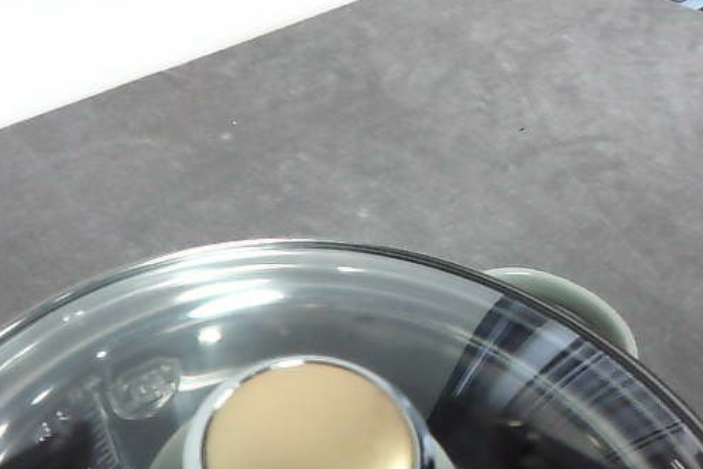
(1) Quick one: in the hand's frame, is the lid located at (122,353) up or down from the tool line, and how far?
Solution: 2.2 cm down
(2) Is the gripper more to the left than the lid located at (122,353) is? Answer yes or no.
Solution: no
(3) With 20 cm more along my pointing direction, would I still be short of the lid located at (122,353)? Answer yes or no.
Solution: no
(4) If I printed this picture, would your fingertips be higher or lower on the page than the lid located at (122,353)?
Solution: lower
